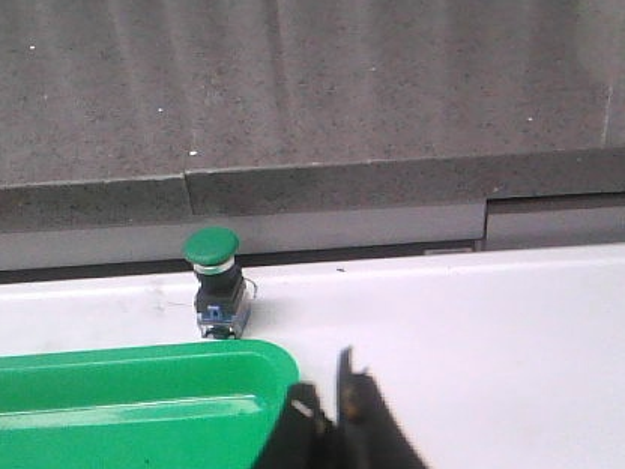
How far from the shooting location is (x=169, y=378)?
1.550ft

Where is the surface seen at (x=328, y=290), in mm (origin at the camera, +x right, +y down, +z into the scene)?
(12, 43, 560)

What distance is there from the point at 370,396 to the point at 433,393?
14.93 inches

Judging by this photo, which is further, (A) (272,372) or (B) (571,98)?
(B) (571,98)

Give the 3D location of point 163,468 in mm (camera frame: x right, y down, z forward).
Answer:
(-87, 136, 435)

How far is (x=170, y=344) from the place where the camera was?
0.479 metres

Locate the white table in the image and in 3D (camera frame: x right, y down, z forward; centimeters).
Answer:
[595,388], at (17.8, 9.7, 46.5)

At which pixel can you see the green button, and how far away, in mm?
[212,283], 500 mm

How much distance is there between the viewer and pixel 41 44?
75.2 centimetres

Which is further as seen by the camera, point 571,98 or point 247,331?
point 571,98

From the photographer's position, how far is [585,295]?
1.758 feet

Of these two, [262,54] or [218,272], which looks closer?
[218,272]

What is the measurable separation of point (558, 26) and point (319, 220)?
0.329m

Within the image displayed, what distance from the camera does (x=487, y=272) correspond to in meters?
0.564

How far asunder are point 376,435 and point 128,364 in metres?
0.399

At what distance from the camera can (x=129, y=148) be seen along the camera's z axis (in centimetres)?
56.9

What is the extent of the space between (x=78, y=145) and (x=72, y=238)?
73 millimetres

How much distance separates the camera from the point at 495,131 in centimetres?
55.6

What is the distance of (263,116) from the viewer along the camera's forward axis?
599 millimetres
